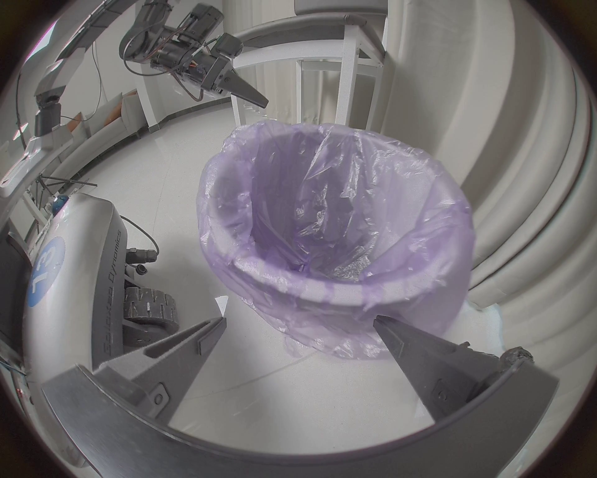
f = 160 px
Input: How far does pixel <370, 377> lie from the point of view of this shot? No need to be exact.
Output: Roughly 21 cm from the viewpoint.
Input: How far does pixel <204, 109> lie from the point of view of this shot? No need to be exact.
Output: Roughly 184 cm from the viewpoint.
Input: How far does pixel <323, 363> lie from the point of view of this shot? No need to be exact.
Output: Roughly 23 cm from the viewpoint.
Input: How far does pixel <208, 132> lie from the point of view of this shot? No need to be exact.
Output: Roughly 96 cm from the viewpoint.
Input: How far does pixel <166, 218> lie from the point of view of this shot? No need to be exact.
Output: Roughly 42 cm from the viewpoint.
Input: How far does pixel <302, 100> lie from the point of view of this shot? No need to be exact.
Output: Roughly 61 cm from the viewpoint.
